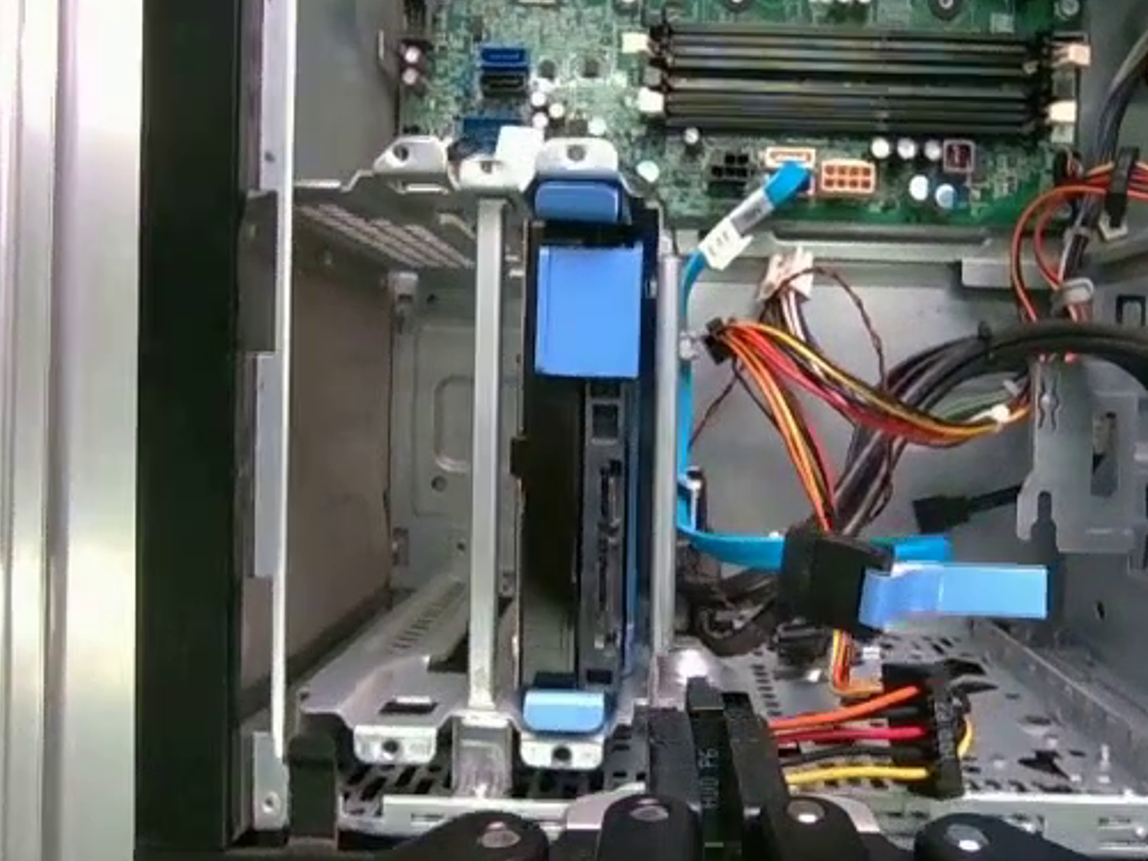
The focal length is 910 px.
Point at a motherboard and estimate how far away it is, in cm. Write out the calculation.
Position in the image: (712, 5)
Edge pixels: (402, 33), (1080, 33)
Span in pixels = 1080 - 402 = 678 px
Actual span ≈ 24.0 cm
Depth = focal length × actual span / span in pixels = 910 × 24.0 / 678 = 32.2 cm
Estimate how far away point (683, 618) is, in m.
0.30
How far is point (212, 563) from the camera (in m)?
0.18
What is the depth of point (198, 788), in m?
0.18
